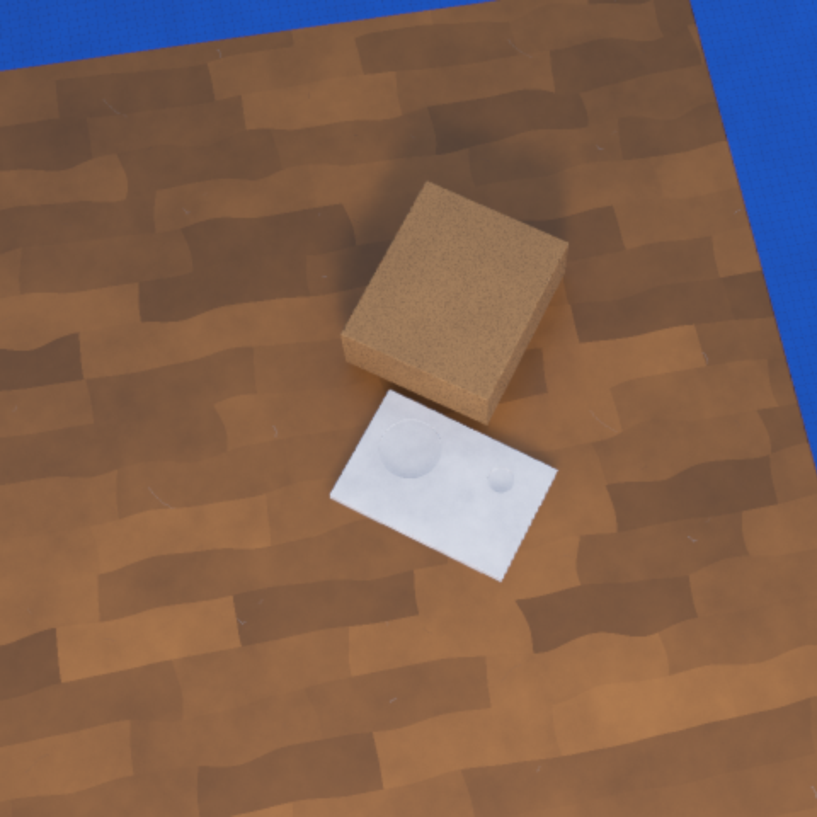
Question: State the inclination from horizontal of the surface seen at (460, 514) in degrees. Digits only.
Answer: 0

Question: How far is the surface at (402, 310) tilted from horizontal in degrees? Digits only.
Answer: 0

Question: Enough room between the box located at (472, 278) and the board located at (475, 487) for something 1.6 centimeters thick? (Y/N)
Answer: N

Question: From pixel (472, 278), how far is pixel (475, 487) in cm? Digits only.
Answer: 16.5

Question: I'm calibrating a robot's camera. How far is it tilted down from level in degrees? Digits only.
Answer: 70

